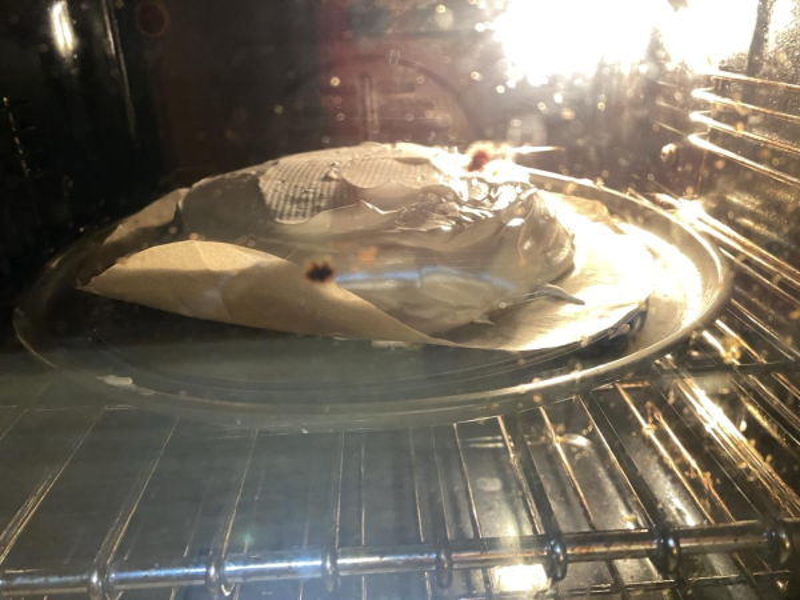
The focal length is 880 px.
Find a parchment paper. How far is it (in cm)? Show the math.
Position in the image: (359, 319)
Endpoints: (83, 287), (647, 291)
Apparent size = √((647 - 83)² + (291 - 287)²) = 564 px
Physical size ≈ 25.0 cm
Depth = focal length × physical size / apparent size = 880 × 25.0 / 564 = 39.0 cm
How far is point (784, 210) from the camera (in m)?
0.43
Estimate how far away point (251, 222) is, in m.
0.43
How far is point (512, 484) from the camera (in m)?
0.40
